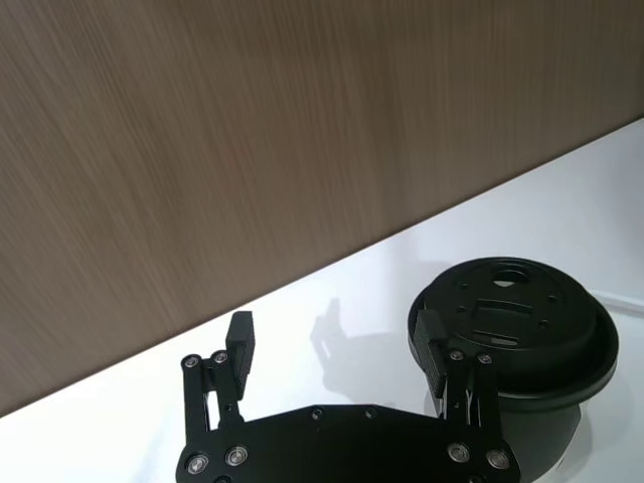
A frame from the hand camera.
**Which one's further back, point (229,353) or point (533,407)? Return JSON.**
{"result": "point (533,407)"}

**Which one's further back, point (155,320) or point (21,71)? Return JSON.**
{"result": "point (155,320)"}

**Which one's further back, point (597,441) or point (270,180)? Return JSON.**
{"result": "point (270,180)"}

